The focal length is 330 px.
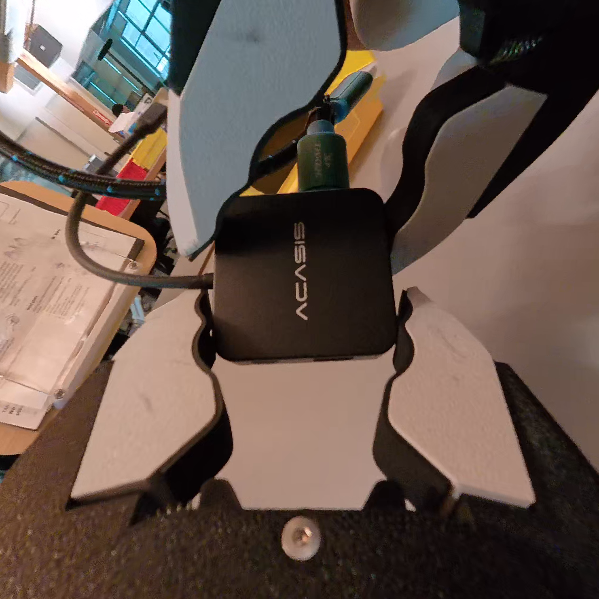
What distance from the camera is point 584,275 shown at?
166mm

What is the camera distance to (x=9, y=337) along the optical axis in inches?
16.08

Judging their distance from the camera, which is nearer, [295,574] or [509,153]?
[295,574]

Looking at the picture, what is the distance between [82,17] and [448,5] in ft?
24.401

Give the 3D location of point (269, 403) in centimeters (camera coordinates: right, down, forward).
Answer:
(-2.6, 9.3, 28.5)

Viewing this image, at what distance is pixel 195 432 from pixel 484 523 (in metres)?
0.056

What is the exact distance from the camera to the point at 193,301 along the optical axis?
0.112 metres

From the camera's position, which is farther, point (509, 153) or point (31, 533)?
point (509, 153)

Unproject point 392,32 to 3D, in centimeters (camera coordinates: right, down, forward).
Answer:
(2.8, -7.8, 9.9)

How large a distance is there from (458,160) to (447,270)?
13.9 cm

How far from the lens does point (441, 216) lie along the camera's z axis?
0.114 m

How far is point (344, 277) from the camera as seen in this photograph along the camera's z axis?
0.352ft

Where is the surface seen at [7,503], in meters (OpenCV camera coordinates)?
(-0.051, 0.036, 0.056)

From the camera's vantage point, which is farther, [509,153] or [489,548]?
[509,153]

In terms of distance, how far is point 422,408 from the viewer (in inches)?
2.85

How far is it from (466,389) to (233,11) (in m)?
0.099

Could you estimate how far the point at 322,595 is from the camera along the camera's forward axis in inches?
1.63

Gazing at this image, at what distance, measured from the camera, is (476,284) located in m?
0.206

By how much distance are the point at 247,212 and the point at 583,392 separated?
0.540 feet

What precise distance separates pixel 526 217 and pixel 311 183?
0.528ft

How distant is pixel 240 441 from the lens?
0.939ft
